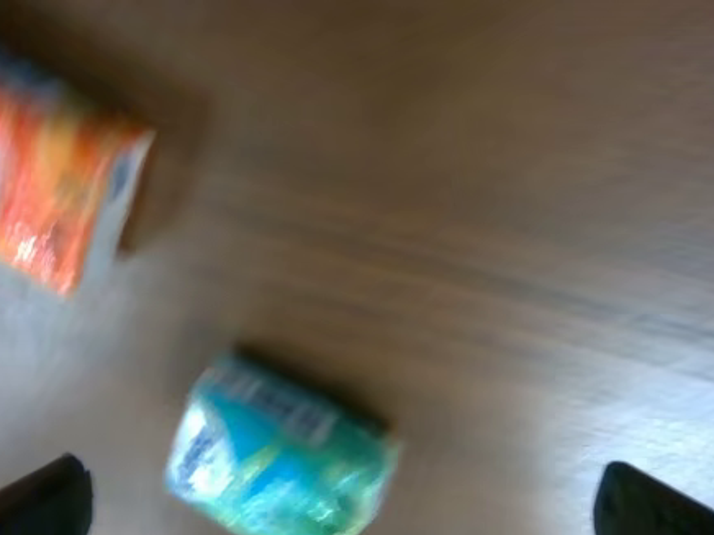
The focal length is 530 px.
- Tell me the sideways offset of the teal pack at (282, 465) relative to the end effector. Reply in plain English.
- For the teal pack at (282, 465): 0.020 m left.
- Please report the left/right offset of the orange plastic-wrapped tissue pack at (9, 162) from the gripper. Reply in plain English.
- About 0.098 m left, I think.
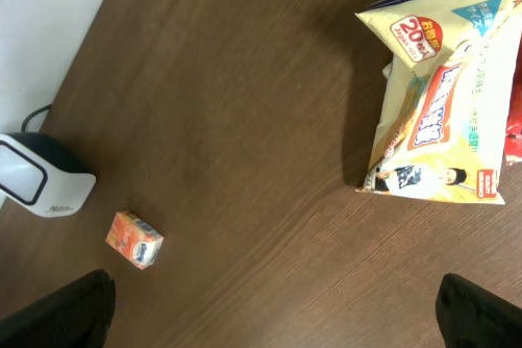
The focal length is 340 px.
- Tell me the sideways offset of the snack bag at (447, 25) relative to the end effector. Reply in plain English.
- For the snack bag at (447, 25): 0.123 m right.
